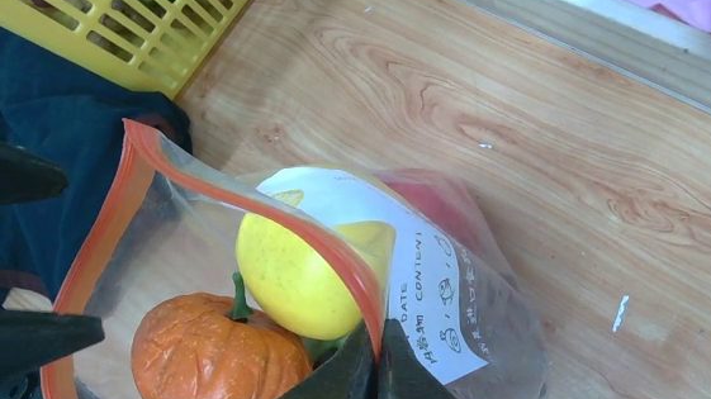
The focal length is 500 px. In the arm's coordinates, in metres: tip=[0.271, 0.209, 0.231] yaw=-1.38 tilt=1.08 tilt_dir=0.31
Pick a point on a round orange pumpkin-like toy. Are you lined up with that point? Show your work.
Round orange pumpkin-like toy: pixel (209, 352)
Spot straight below the gripper: (461, 351)
Error right in the picture ≈ -0.080 m
Error up in the picture ≈ -0.005 m
Picture right, in the arm's axes = (cos(yaw), sin(yaw)) = (cos(-1.38), sin(-1.38)) = (0.190, -0.982)
Picture up, in the arm's axes = (-sin(yaw), cos(yaw)) = (0.982, 0.190)
Move = error right × picture right + error up × picture up = -0.080 × (0.190, -0.982) + (-0.005) × (0.982, 0.190) = (-0.020, 0.078) m
New position = tip + move = (0.271, 0.209) + (-0.020, 0.078) = (0.251, 0.287) m
Distance to move = √((-0.020)² + 0.078²) = 0.081 m
Lined up (within 0.02 m)? 0.081 ≥ 0.02, so no
